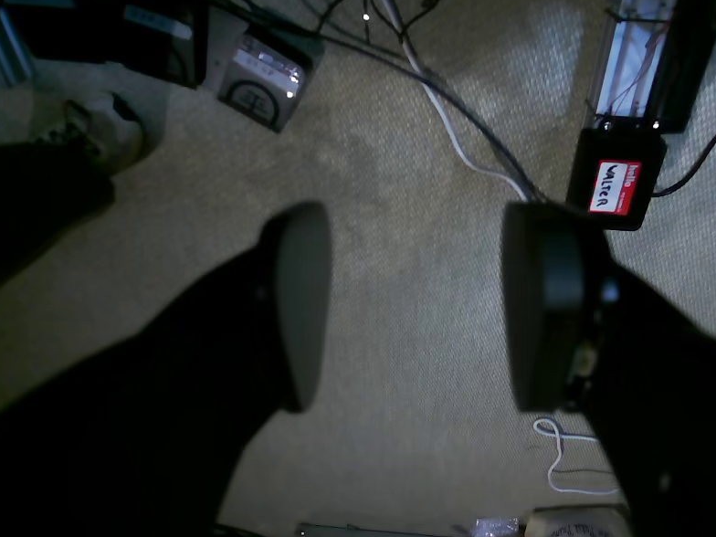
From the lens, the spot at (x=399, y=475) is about 44 inches away.
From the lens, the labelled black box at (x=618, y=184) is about 22 inches away.
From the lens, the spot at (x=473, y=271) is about 31 inches away.
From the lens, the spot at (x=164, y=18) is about 25 inches away.
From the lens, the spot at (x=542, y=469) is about 40 inches away.
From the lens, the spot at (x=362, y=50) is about 25 inches away.
